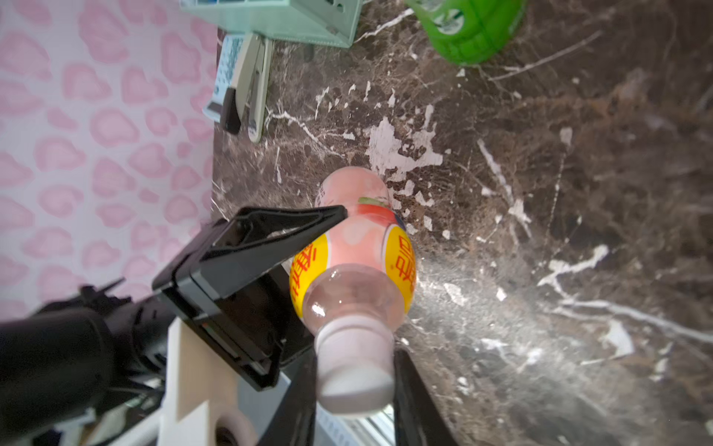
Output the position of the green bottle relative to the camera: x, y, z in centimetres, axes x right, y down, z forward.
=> (7.8, -12.4, 16.9)
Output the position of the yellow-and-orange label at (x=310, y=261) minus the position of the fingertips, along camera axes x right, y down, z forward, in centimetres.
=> (-2.2, -3.4, 2.8)
